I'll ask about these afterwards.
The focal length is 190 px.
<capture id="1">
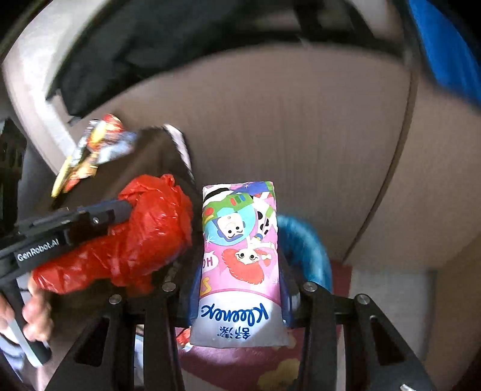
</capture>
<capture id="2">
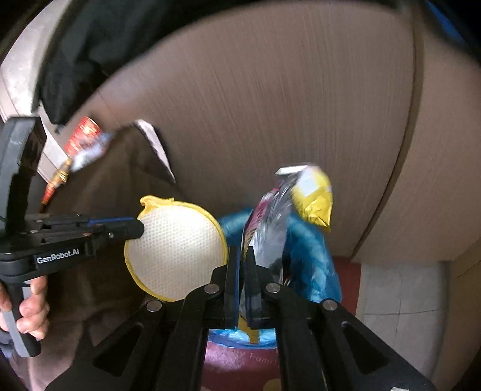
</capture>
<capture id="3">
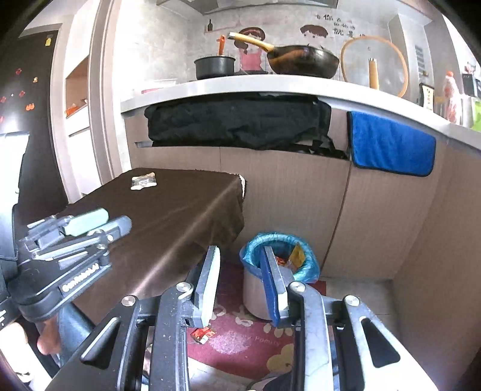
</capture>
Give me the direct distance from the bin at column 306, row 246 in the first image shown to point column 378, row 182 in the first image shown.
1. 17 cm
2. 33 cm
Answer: 1
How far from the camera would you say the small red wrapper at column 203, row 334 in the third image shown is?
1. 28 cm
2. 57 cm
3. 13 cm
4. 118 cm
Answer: 2
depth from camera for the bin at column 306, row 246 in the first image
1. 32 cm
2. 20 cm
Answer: 1
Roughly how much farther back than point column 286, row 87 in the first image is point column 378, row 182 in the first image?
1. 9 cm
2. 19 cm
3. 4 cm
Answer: 3
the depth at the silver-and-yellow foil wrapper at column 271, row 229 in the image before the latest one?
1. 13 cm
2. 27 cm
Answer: 1
